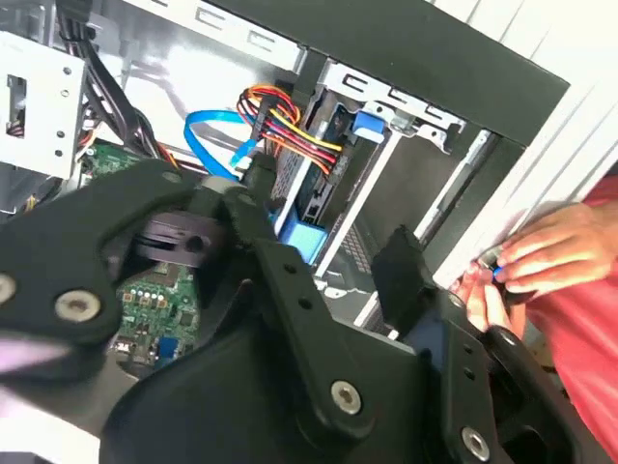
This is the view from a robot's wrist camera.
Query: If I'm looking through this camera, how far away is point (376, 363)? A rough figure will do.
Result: 0.08 m.
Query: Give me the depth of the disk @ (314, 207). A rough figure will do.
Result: 0.24 m.
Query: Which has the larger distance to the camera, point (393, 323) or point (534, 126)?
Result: Point (534, 126).
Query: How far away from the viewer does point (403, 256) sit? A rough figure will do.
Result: 0.14 m.
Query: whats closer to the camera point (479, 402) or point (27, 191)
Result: Point (479, 402).
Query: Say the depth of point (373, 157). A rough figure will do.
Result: 0.22 m.
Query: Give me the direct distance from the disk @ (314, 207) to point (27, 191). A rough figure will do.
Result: 0.17 m.
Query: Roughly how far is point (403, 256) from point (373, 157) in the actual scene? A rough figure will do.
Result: 0.10 m.
